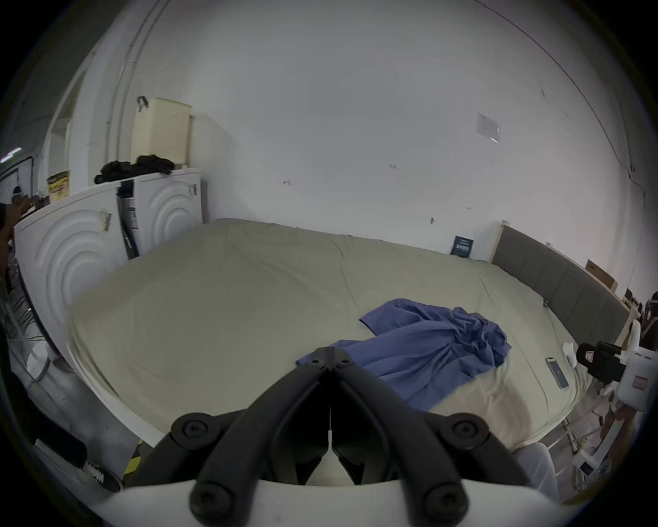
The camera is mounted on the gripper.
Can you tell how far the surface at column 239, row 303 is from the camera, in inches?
18.9in
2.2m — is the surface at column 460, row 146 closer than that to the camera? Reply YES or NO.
YES
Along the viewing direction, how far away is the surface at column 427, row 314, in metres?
0.514m
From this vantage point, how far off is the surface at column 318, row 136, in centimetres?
102.1cm
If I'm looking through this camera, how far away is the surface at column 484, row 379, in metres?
0.317m
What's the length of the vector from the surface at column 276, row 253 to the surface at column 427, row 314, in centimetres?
60.6cm
